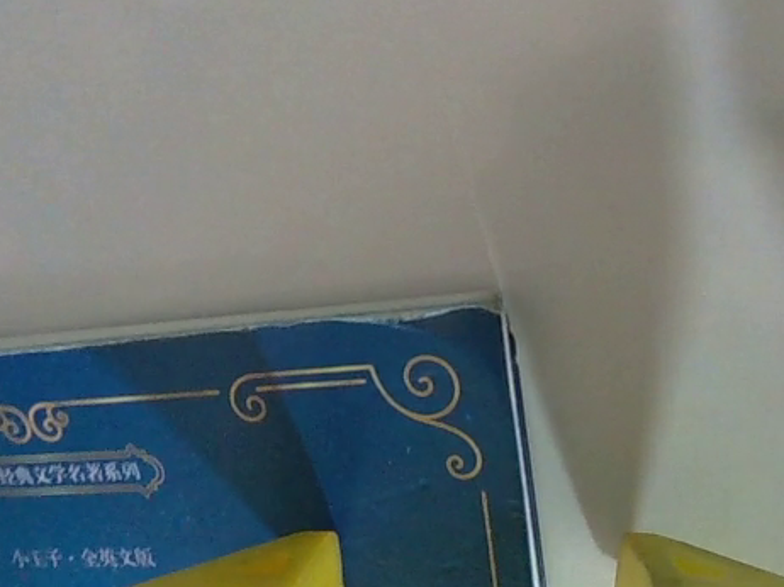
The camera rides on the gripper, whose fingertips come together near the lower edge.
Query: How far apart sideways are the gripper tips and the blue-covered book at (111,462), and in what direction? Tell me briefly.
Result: Estimate: 2.1 inches to the left.
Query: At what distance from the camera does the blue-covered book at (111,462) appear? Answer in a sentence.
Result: Its depth is about 3.7 inches.
